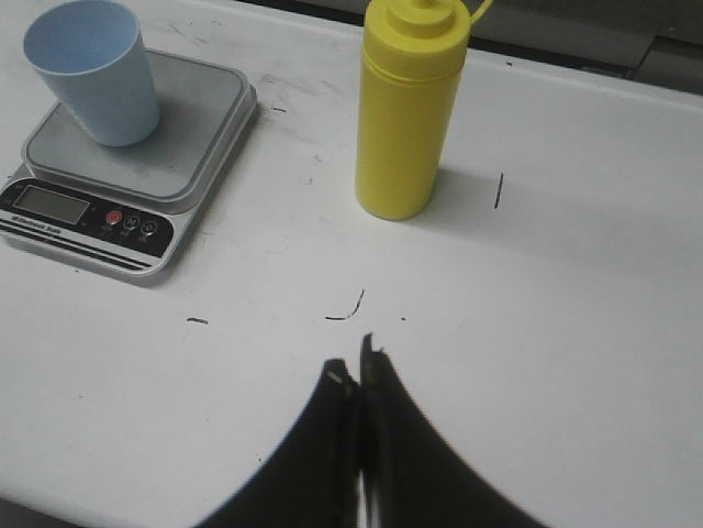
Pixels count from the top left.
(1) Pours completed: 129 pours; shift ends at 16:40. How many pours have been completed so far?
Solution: 129 pours
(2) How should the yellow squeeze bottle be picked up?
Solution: Grip its body gently, keeping it upright.
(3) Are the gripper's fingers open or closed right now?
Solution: The gripper looks closed, with its fingertips together.
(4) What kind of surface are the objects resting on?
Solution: They are on a white tabletop with some dark marks on it.
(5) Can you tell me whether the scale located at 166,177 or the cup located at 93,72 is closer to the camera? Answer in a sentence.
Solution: The cup is in front.
